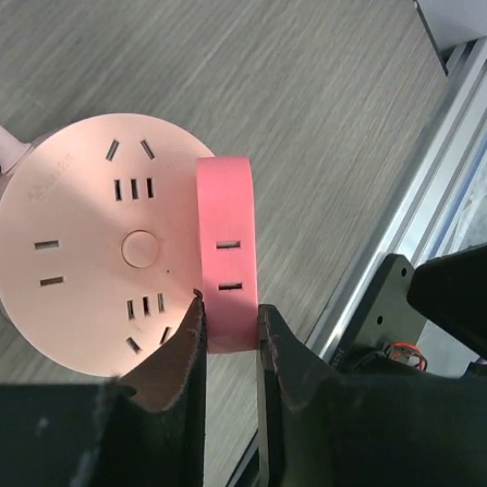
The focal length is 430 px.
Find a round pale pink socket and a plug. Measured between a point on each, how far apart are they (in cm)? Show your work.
Round pale pink socket: pixel (82, 265), depth: about 15.0 cm
Plug: pixel (227, 254), depth: about 12.6 cm
Offset in the image plane: about 5.2 cm
Depth offset = 15.0 - 12.6 = 2.4 cm
Straight-line distance = sqrt(offset in the image plane^2 + depth offset^2) = sqrt(5.2^2 + 2.4^2) = 5.7 cm
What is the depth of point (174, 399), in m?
0.065
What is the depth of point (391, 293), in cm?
30.1
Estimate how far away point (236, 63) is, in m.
0.214
